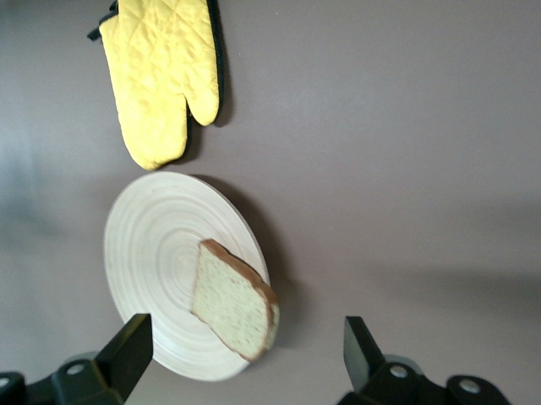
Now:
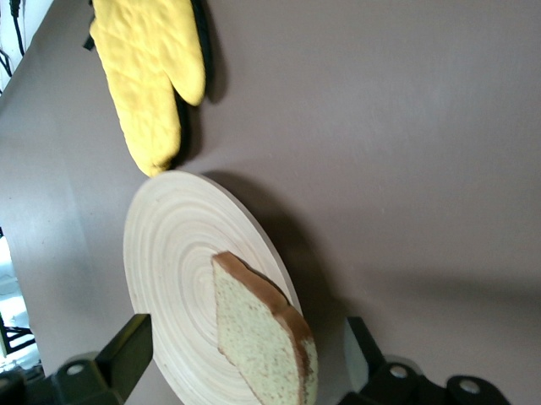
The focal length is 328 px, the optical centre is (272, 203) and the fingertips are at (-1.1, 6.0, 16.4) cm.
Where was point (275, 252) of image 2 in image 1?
[257, 245]
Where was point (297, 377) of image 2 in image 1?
[266, 328]
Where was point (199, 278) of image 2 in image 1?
[178, 255]
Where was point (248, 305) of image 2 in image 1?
[230, 280]
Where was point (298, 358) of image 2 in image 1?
[269, 316]
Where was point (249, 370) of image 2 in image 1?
[221, 325]
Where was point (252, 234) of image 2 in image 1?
[239, 229]
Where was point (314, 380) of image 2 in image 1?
[275, 330]
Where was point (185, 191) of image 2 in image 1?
[183, 188]
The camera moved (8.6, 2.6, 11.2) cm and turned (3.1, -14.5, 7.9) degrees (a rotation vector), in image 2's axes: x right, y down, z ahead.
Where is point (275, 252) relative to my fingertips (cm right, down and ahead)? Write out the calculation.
Match in image 1: (257, 245)
Lens distortion: small
Corrected for the turn = (257, 245) rotated by (-3.1, 14.5, -7.9) degrees = (348, 260)
Parallax in x = 348 - 275 = 73 px
Pixels from centre = 348 - 272 = 76 px
Depth = (focal length × move right - pixels from centre × move ahead) / parallax = (328 × 8.6 - 76 × 11.2) / 73 = (2820.8 - 851.2) / 73 = 1969.6 / 73 = 27.0 cm
Right of the camera = (x - centre x) × depth / focal length = (275 - 272) × 27.0 / 328 = 0.2 cm
Down from the camera = (y - centre y) × depth / focal length = (252 - 203) × 27.0 / 328 = 4.0 cm
From the fingertips = (right, down, depth) - fingertips = (0.2, 4.0, 27.0) - (-1.1, 6.0, 16.4) = (1.3, -2.0, 10.6) cm
Between the fingers? no
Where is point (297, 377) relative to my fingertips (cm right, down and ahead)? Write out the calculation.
Match in image 1: (266, 328)
Lens distortion: small
Corrected for the turn = (266, 328) rotated by (-3.1, 14.5, -7.9) degrees = (371, 347)
Parallax in x = 371 - 297 = 74 px
Pixels from centre = 371 - 272 = 99 px
Depth = (focal length × move right - pixels from centre × move ahead) / parallax = (328 × 8.6 - 99 × 11.2) / 74 = (2820.8 - 1108.8) / 74 = 1712 / 74 = 23.1 cm
Right of the camera ≈ 1.8 cm
Down from the camera ≈ 12.4 cm
From the fingertips = (right, down, depth) - fingertips = (1.8, 12.4, 23.1) - (-1.1, 6.0, 16.4) = (2.9, 6.4, 6.7) cm
Between the fingers? no
